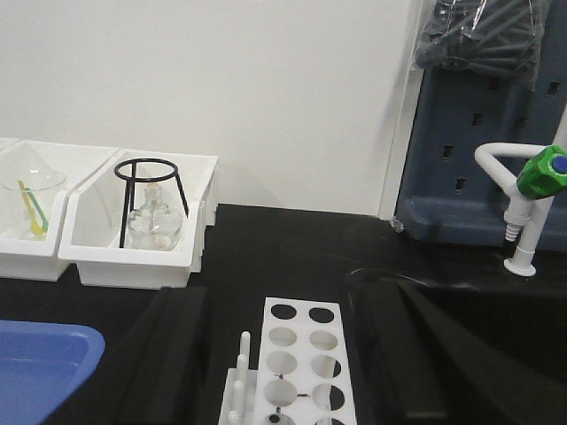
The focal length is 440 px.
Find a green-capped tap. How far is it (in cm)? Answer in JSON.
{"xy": [542, 179], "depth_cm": 40.8}
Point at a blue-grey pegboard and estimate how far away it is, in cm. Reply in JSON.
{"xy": [449, 203], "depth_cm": 74.9}
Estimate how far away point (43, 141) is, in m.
0.76
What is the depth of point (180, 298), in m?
0.11
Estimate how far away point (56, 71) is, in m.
0.71
